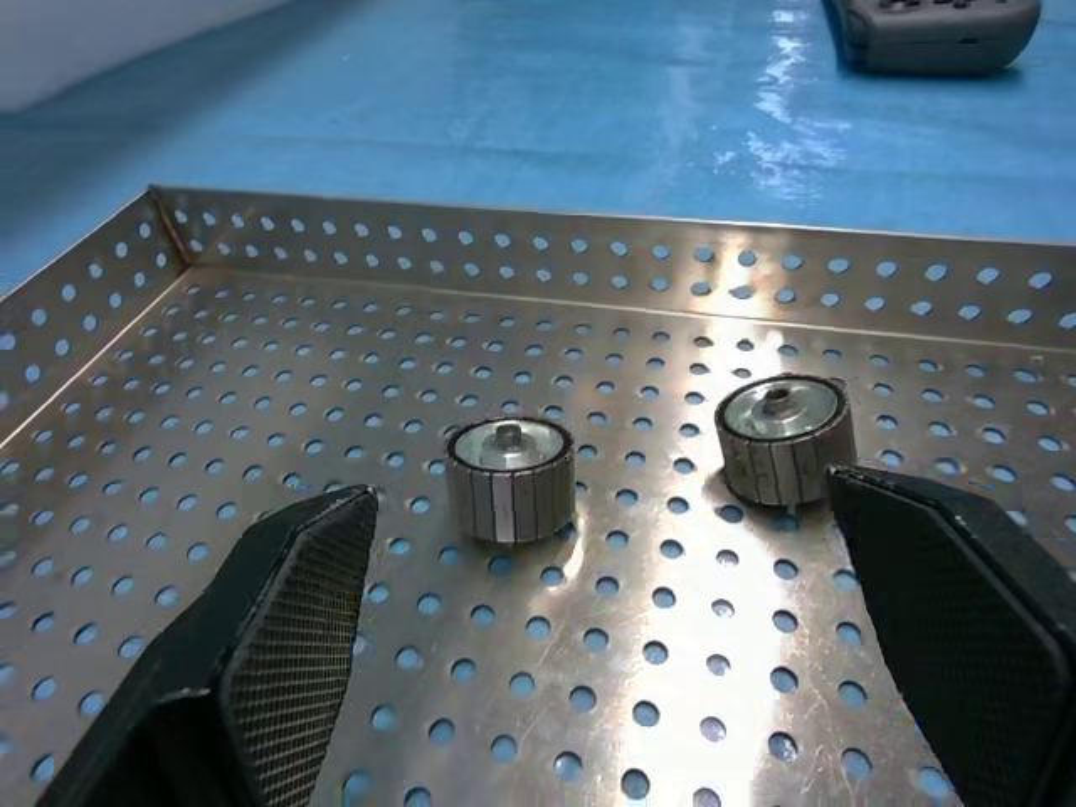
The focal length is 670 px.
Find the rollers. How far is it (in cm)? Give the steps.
Pixel: (510, 478)
Endpoints: (448, 480), (574, 480)
Span in pixels = 574 - 448 = 126 px
True span ≈ 4.0 cm
Depth = focal length * true span / span in pixels = 670 * 4.0 / 126 = 21.3 cm
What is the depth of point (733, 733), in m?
0.172
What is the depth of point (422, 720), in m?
0.180
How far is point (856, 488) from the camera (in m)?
0.095
